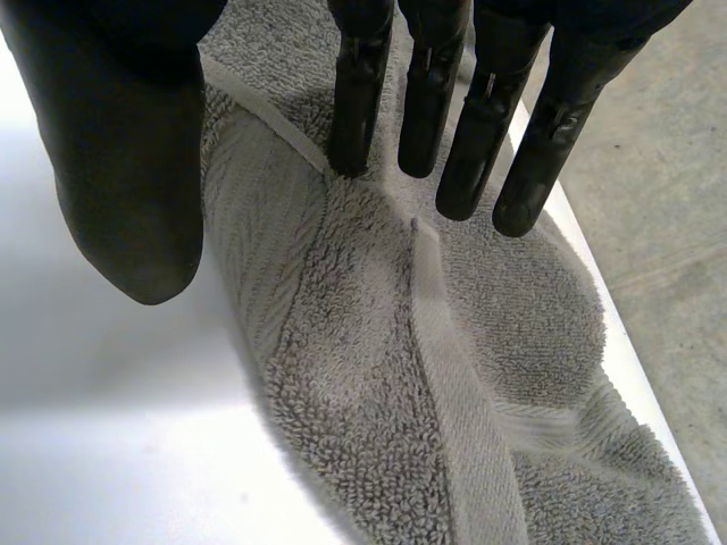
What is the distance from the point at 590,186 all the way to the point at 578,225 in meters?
0.067

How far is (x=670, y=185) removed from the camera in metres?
0.653

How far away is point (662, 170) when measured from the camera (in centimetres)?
66.4

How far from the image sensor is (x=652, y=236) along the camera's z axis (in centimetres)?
65.5

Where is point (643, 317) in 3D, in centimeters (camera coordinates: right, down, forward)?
(41.1, 7.0, 64.2)

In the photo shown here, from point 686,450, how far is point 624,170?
411 mm

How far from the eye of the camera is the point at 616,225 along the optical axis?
0.692 metres

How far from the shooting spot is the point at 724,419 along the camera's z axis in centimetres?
56.1

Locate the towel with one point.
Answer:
[375,375]

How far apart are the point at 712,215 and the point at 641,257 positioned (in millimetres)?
102

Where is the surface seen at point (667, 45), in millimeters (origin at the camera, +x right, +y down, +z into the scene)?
(484, -351, 696)

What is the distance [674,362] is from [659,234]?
0.185m

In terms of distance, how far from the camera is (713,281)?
59.6 centimetres

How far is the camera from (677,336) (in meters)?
0.610

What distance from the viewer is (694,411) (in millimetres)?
581
